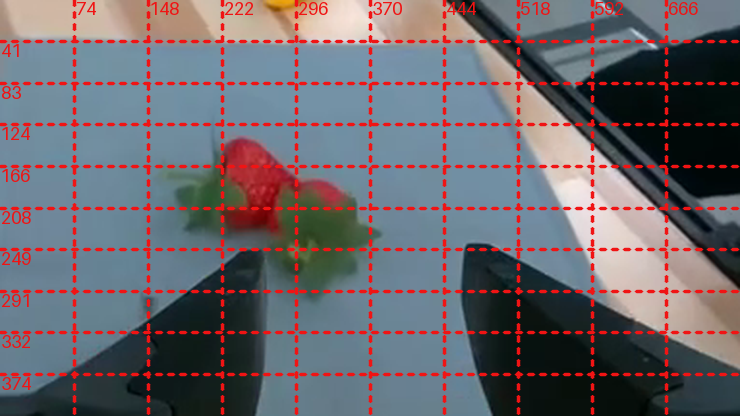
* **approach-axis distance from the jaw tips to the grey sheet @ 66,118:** 16 cm.
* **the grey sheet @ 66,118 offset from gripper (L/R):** 11 cm left.
